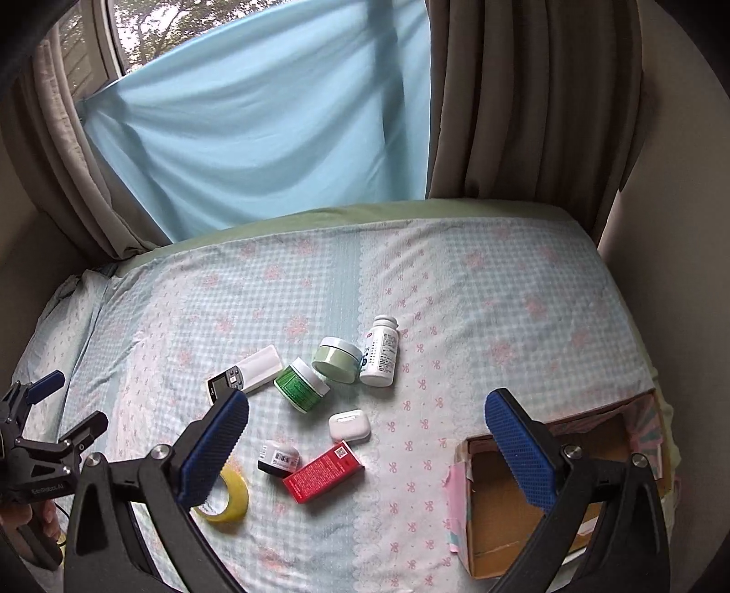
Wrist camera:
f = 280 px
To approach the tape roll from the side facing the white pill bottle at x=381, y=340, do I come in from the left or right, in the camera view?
Right

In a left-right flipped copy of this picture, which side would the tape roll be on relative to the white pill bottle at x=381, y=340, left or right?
Right

